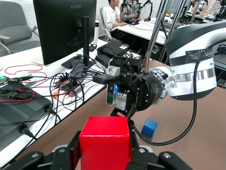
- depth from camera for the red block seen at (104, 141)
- 13.0 cm.
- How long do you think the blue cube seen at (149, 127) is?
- 6.9 cm.
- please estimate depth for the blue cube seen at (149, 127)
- 58.9 cm.
